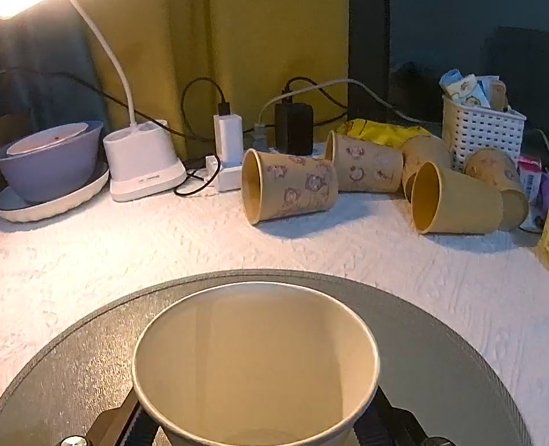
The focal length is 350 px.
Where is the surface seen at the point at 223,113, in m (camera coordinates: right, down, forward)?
(-0.063, -0.142, 0.434)

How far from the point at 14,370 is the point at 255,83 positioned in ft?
1.362

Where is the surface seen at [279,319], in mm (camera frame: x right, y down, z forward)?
(2, 34, 120)

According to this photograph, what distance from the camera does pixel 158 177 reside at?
0.433m

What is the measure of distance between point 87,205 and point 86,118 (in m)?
0.152

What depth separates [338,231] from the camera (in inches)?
12.85

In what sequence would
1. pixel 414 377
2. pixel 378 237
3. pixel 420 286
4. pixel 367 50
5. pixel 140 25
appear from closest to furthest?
pixel 414 377, pixel 420 286, pixel 378 237, pixel 140 25, pixel 367 50

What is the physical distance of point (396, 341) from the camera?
0.654 ft

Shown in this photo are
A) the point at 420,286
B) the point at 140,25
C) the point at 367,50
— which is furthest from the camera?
the point at 367,50

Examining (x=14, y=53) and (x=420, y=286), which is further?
(x=14, y=53)

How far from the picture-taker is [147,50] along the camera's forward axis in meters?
0.392

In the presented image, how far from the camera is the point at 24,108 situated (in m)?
0.463

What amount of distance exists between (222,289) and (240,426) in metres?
0.058

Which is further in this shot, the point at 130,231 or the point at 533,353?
the point at 130,231

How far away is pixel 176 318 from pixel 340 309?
5.4cm

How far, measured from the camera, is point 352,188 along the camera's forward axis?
1.275ft

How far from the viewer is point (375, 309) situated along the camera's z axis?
22.6cm

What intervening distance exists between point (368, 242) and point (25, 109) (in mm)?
564

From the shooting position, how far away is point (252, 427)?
125mm

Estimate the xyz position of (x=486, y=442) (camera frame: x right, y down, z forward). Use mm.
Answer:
(114, 107, 132)

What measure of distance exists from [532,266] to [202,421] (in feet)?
1.039

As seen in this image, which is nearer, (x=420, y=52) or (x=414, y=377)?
(x=414, y=377)

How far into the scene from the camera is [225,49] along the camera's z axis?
1.357 ft
